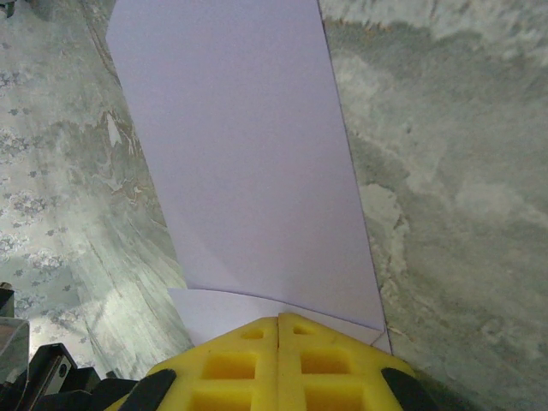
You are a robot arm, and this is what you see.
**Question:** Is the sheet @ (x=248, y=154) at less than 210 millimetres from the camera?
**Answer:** yes

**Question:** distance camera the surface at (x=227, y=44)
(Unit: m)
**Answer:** 0.082 metres

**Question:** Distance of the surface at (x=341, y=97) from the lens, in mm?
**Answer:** 62 millimetres

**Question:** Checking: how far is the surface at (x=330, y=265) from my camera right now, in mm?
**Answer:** 74 millimetres

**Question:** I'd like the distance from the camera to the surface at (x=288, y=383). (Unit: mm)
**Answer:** 59 millimetres

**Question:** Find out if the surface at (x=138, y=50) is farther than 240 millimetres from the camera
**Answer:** no

